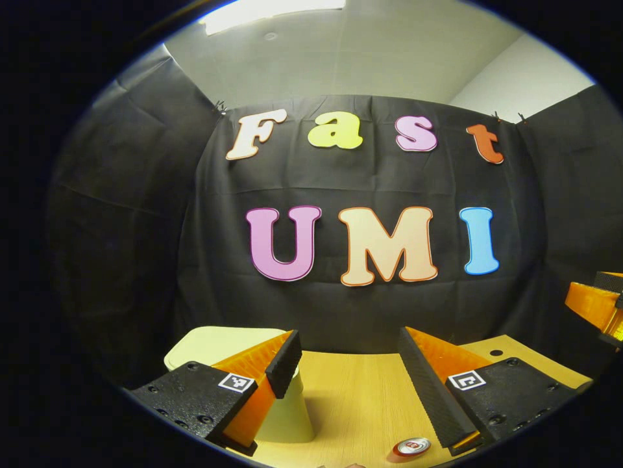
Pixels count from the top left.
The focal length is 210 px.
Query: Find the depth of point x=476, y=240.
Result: Maybe 58.8 cm.
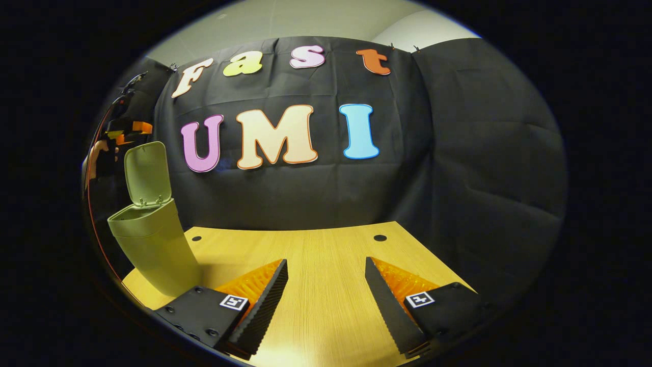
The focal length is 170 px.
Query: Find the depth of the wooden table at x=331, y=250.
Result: Maybe 57.6 cm.
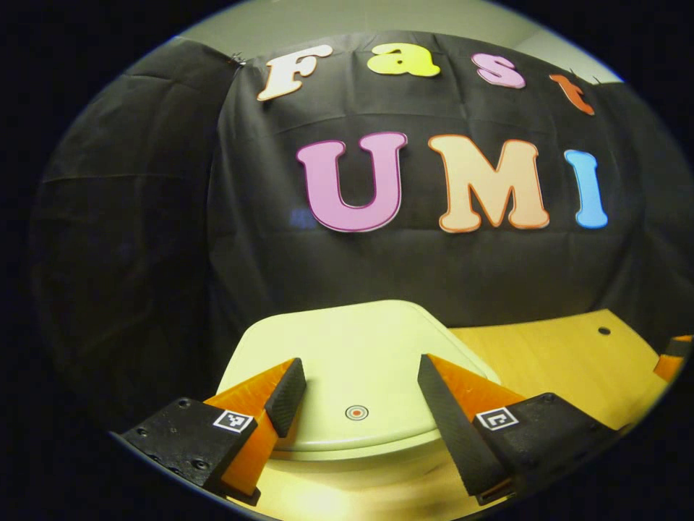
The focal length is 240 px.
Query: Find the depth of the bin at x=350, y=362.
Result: Maybe 17.3 cm.
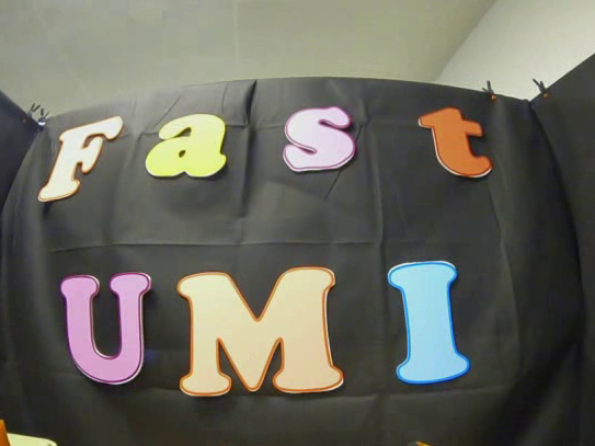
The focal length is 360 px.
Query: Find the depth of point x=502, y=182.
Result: Maybe 90.8 cm.
